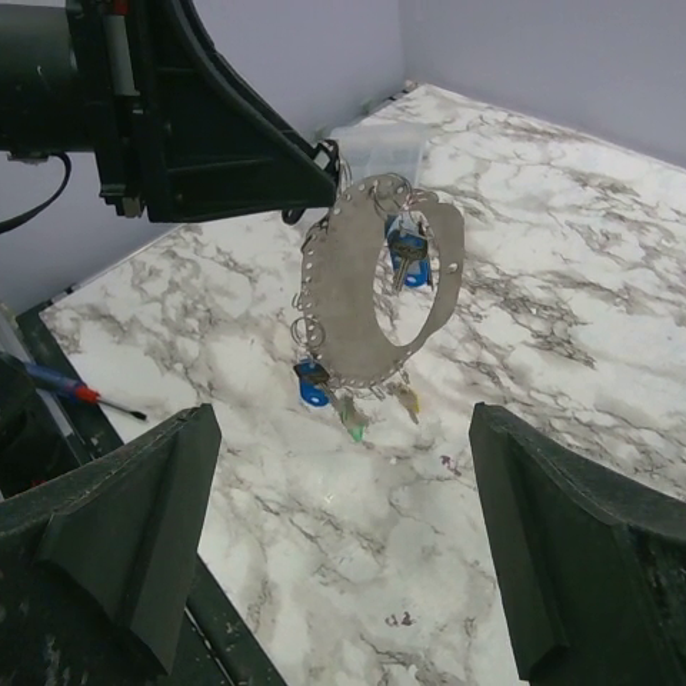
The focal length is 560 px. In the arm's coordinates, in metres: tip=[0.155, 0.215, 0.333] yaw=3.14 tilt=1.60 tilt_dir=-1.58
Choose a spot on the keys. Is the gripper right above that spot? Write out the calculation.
Keys: at (402, 257)
Spot straight below the gripper: (425, 680)
Error right in the picture ≈ 0.017 m, after correcting for the viewing angle (in raw pixels, the point is left of the landing spot)
Error up in the picture ≈ 0.139 m
Picture right, in the arm's axes = (cos(yaw), sin(yaw)) = (cos(3.14), sin(3.14)) = (-1.000, 0.002)
Picture up, in the arm's axes = (-sin(yaw), cos(yaw)) = (-0.002, -1.000)
Move = error right × picture right + error up × picture up = 0.017 × (-1.000, 0.002) + 0.139 × (-0.002, -1.000) = (-0.017, -0.139) m
Goal = tip + move = (0.155, 0.215) + (-0.017, -0.139) = (0.138, 0.076) m
Distance to move = √((-0.017)² + (-0.139)²) = 0.140 m
Lined up (within 0.02 m)? 0.140 ≥ 0.02, so no
